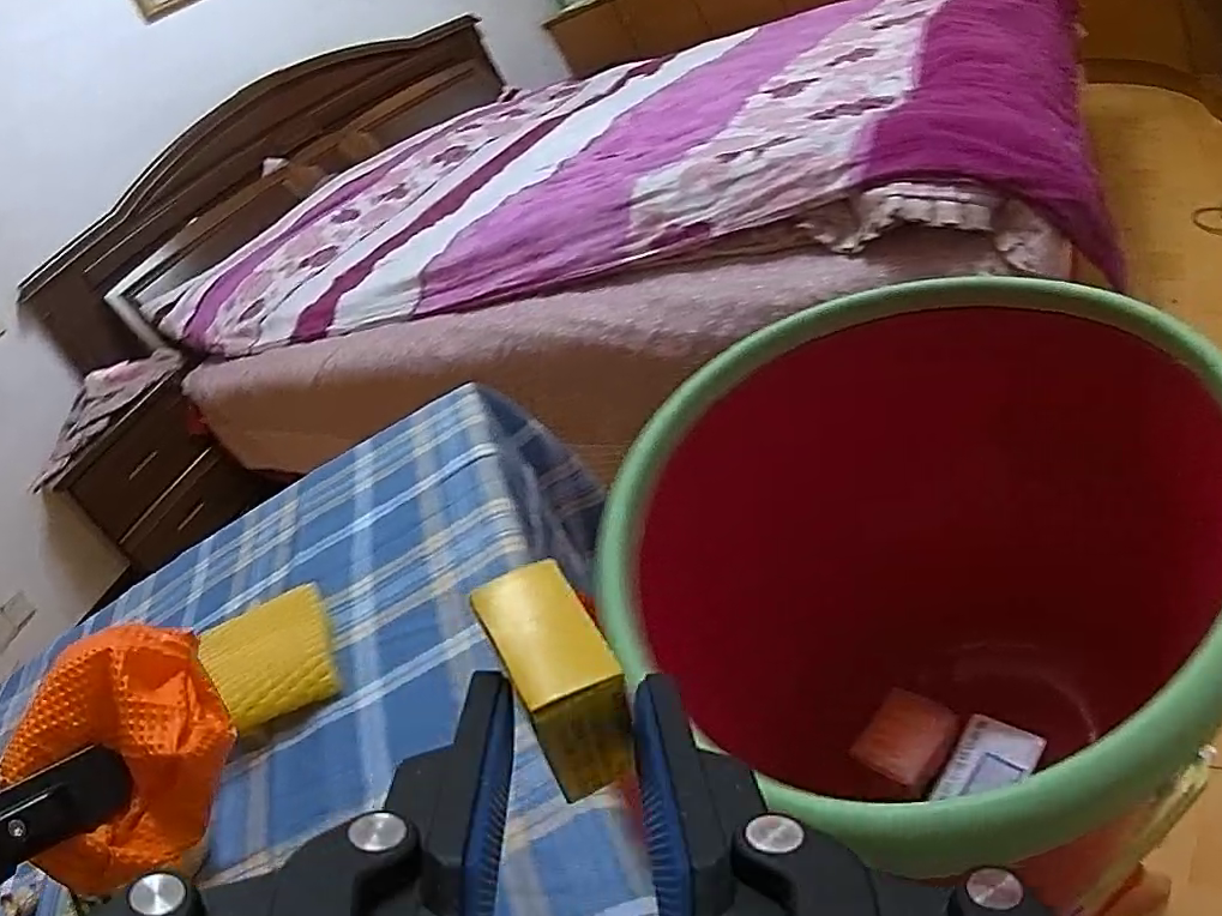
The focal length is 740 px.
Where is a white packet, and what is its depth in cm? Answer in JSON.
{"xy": [993, 757], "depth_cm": 33.9}
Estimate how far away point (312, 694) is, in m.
0.317
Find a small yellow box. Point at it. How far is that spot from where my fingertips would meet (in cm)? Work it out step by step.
Where the fingertips would meet: pixel (575, 713), depth ~ 12.9 cm
Small yellow box: pixel (561, 679), depth ~ 11.1 cm
Forward = object depth - fingertip depth = 11.1 - 12.9 = -1.8 cm
Right of the fingertips ~ -0.2 cm
Down from the fingertips ~ -1.1 cm
Total distance = sqrt(forward**2 + right**2 + down**2) = sqrt((-1.8)**2 + (-0.2)**2 + (-1.1)**2) = 2.1 cm
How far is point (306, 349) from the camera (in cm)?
132.6
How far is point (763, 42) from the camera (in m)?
1.494
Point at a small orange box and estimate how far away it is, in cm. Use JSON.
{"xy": [903, 739], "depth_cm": 35.9}
